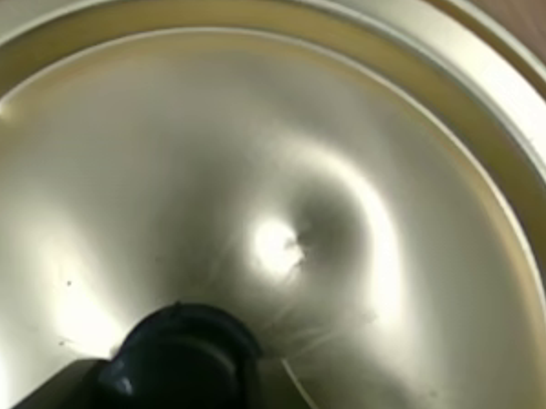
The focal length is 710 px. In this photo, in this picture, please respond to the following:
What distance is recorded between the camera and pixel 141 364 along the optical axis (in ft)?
0.376

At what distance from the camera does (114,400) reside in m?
0.114

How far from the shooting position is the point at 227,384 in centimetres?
11.5

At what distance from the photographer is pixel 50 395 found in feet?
0.348
